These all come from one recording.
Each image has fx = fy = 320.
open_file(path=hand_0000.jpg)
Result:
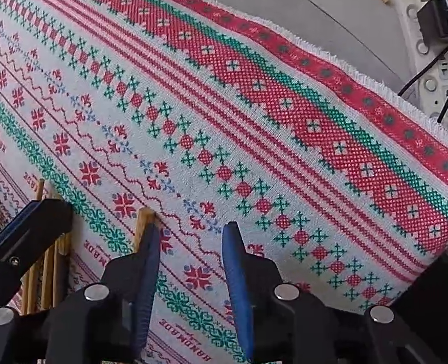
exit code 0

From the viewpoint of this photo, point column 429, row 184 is 12.2 cm away.
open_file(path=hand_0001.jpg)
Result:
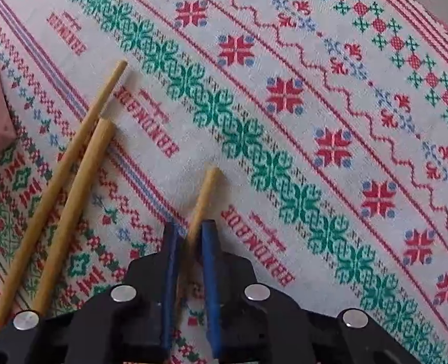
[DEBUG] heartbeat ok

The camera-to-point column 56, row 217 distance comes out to 13.8 cm.
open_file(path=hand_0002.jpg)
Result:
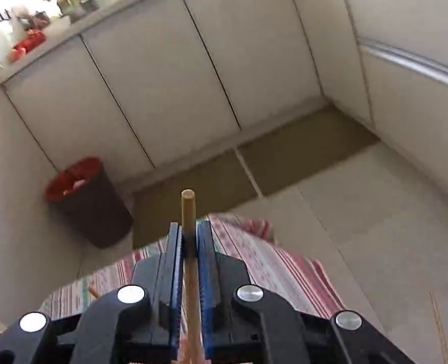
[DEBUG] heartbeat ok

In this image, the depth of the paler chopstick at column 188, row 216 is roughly 11.6 cm.
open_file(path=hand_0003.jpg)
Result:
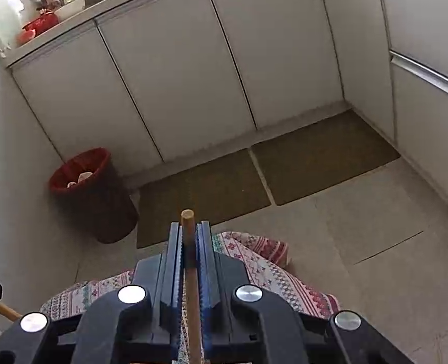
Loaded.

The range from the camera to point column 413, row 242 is 76.5 cm.
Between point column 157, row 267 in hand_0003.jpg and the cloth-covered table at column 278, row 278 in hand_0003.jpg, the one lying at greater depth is the cloth-covered table at column 278, row 278 in hand_0003.jpg.
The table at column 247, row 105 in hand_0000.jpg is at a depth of 13.5 cm.
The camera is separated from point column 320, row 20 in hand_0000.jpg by 34.3 cm.
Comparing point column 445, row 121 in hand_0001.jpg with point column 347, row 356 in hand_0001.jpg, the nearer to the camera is point column 347, row 356 in hand_0001.jpg.
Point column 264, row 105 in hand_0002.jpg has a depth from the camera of 132.9 cm.
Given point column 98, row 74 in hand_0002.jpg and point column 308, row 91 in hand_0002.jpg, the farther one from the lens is point column 308, row 91 in hand_0002.jpg.
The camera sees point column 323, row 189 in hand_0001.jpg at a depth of 12.4 cm.
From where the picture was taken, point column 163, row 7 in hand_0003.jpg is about 95.7 cm away.
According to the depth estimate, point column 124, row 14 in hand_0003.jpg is 94.4 cm from the camera.
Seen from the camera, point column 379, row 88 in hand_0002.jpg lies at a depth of 86.2 cm.
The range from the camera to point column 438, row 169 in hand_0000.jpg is 12.1 cm.
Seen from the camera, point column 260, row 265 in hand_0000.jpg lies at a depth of 9.6 cm.
